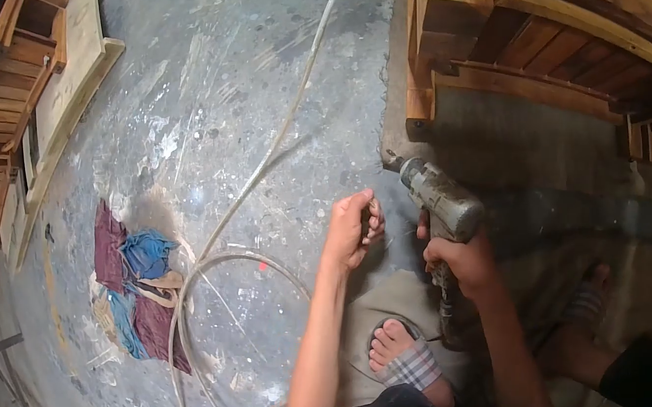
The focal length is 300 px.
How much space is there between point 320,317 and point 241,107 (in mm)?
413

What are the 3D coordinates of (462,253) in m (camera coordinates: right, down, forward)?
(0.153, 0.055, 0.310)

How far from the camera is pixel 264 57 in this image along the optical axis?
554mm

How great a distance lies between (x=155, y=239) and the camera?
0.592 m

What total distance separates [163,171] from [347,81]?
1.412 ft

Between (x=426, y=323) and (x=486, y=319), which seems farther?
(x=426, y=323)

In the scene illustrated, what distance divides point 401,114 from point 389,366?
0.434 metres

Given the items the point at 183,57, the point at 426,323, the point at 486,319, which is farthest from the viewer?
the point at 183,57

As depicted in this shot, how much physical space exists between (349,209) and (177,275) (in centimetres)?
42.1

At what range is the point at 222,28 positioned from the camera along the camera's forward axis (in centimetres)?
57.5

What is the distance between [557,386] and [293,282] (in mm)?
589

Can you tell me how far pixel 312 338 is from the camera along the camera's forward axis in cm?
37.7

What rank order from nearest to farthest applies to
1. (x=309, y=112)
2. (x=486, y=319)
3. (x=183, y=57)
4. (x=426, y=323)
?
(x=486, y=319)
(x=426, y=323)
(x=309, y=112)
(x=183, y=57)

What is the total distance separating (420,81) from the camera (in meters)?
0.446

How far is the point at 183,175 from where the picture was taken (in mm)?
590

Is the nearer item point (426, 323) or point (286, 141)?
point (426, 323)

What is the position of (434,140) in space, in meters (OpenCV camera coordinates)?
(0.182, -0.111, 0.484)

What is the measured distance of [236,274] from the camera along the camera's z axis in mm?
561

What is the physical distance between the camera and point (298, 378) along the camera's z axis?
0.354 metres

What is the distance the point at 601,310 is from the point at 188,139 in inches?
34.87

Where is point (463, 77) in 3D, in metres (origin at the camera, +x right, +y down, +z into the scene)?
(0.223, -0.222, 0.443)

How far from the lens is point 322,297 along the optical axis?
39.7 centimetres

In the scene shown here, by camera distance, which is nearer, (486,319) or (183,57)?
(486,319)
